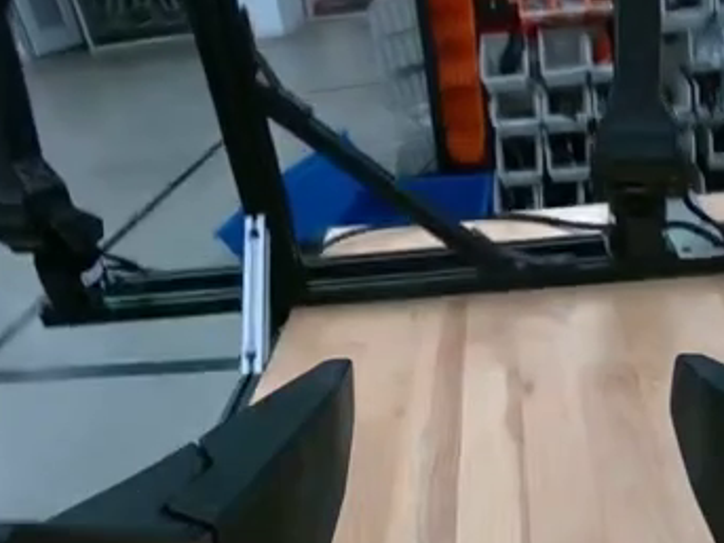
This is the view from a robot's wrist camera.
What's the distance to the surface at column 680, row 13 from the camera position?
~1.93 meters
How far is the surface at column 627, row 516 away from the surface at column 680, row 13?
~1.95 meters
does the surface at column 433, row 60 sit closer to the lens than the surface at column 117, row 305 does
No
